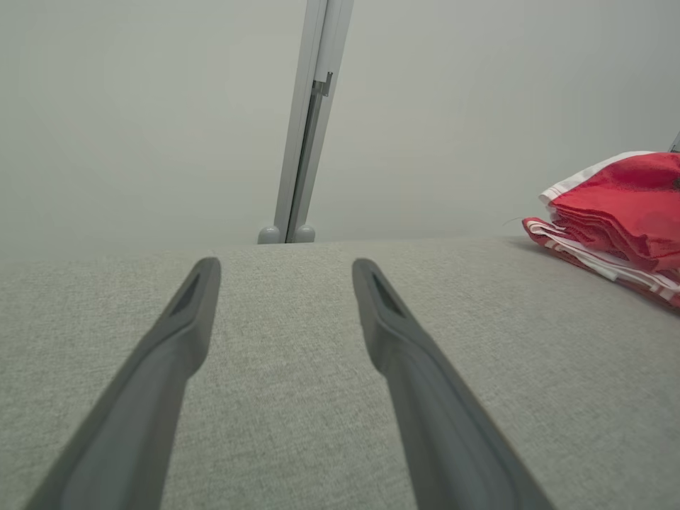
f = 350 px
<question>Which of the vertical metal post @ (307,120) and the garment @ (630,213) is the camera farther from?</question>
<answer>The vertical metal post is the more distant one.</answer>
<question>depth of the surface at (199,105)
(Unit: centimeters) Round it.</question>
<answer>46 cm or so.</answer>
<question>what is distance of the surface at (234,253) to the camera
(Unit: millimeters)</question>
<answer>Its depth is about 287 mm.</answer>
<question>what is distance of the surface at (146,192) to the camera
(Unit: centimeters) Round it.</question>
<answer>About 49 cm from the camera.</answer>
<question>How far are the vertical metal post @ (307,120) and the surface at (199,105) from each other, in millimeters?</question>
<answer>roughly 179 mm</answer>
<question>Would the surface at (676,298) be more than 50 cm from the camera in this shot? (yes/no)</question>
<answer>no</answer>
